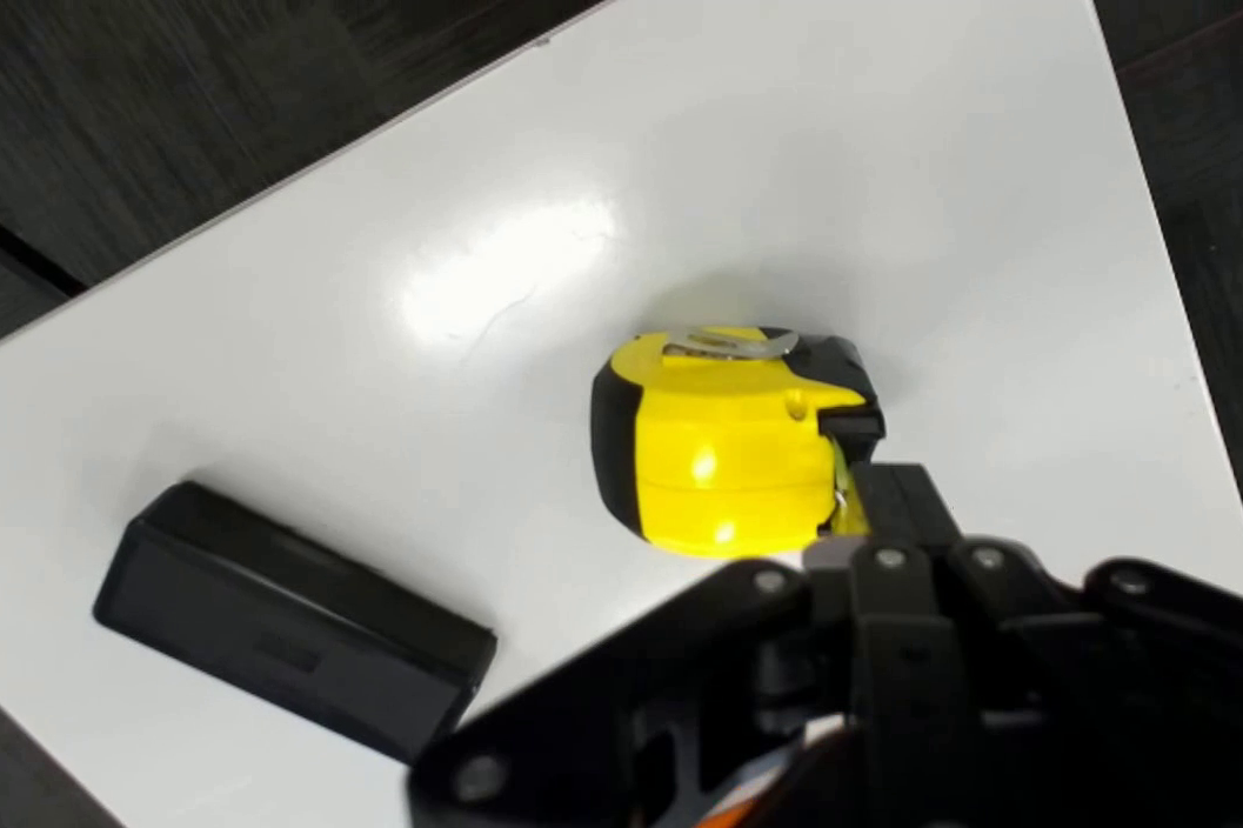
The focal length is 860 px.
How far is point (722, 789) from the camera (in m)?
0.113
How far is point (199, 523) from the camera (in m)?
0.279
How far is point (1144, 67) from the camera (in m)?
1.191
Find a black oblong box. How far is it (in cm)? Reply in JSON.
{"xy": [228, 592], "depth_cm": 27.8}
